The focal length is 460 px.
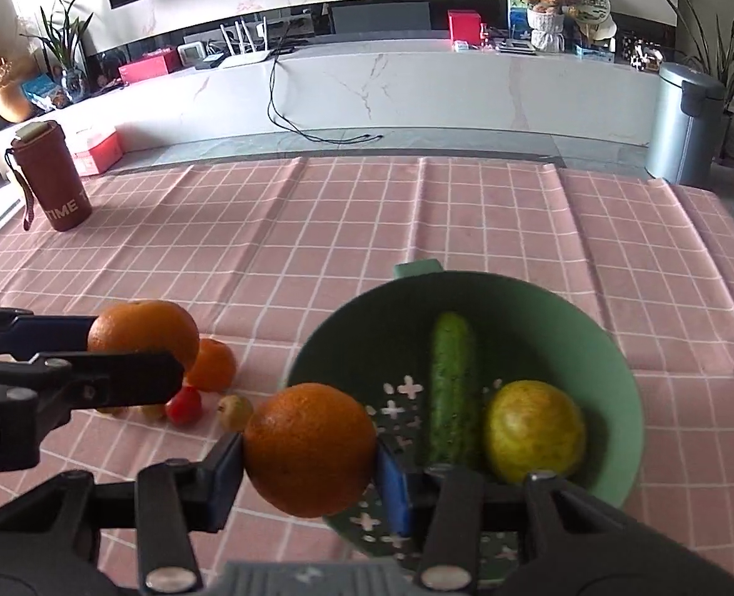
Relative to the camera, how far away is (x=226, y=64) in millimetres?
1681

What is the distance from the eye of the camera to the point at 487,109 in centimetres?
163.6

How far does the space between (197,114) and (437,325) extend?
6.040 ft

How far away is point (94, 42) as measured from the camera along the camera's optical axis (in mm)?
1800

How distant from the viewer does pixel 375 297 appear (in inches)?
11.85

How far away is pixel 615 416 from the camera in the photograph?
0.785 feet

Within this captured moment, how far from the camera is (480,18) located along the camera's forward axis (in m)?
1.529

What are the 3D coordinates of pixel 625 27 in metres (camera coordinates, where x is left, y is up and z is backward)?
(-1.098, 1.122, -1.479)

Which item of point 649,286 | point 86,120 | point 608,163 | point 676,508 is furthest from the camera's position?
point 86,120

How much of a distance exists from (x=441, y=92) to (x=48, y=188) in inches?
56.64

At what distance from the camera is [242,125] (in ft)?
5.923

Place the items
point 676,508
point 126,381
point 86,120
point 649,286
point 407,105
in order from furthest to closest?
point 86,120 → point 407,105 → point 649,286 → point 676,508 → point 126,381

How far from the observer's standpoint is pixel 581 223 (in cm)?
48.4

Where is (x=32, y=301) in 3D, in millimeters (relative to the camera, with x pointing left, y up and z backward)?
(403, 3, -466)

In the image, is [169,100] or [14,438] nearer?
[14,438]

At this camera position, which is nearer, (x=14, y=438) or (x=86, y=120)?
(x=14, y=438)

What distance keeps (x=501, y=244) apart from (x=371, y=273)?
138 millimetres

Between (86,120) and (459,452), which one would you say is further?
(86,120)

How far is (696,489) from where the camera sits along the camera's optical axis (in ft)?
0.819

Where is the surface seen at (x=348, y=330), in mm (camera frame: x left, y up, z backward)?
(12, -21, -295)

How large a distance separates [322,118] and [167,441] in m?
1.657

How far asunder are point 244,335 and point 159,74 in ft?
6.371

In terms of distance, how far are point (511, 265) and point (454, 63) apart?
1385 millimetres
